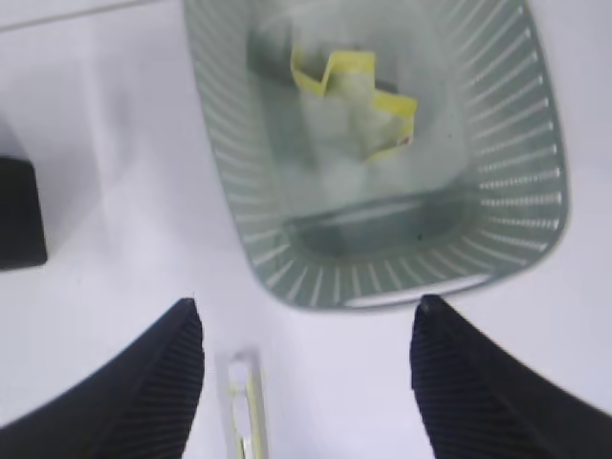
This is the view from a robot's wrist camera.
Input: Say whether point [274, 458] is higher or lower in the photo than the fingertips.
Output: Lower.
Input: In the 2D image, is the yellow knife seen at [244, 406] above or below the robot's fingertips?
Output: Below.
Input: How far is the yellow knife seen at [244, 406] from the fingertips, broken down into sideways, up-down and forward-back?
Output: Left by 3.5 cm, down by 16.1 cm, forward by 12.0 cm.
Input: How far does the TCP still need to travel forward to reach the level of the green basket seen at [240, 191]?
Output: 15.3 cm.
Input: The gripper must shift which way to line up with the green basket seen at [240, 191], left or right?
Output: Left.
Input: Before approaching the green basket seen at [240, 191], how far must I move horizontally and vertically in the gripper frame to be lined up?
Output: Left by 3.3 cm, down by 2.8 cm.
